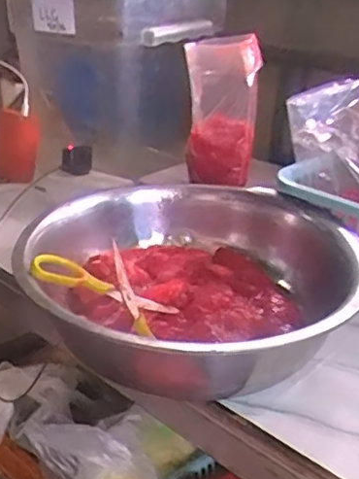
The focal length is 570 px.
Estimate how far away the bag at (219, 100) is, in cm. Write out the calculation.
Edge pixels: (223, 36), (225, 185)
Real size: about 19.8 cm
Apparent size = sqrt((225 - 223)^2 + (185 - 36)^2) = 149 px
Distance = focal length * real size / apparent size = 570 * 19.8 / 149 = 75.7 cm
